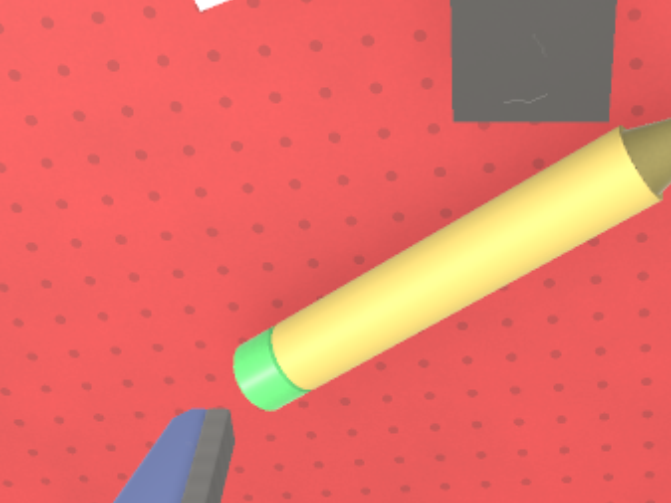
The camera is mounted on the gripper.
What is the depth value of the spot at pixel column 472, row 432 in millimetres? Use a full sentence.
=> The spot at pixel column 472, row 432 appears at a camera distance of 237 mm.
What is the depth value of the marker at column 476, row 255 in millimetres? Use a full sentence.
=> The marker at column 476, row 255 appears at a camera distance of 193 mm.
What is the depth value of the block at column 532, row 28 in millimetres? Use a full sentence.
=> The block at column 532, row 28 appears at a camera distance of 168 mm.
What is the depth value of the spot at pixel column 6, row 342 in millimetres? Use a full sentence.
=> The spot at pixel column 6, row 342 appears at a camera distance of 237 mm.
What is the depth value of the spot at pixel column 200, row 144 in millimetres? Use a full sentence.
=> The spot at pixel column 200, row 144 appears at a camera distance of 204 mm.
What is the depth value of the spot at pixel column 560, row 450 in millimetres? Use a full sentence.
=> The spot at pixel column 560, row 450 appears at a camera distance of 237 mm.
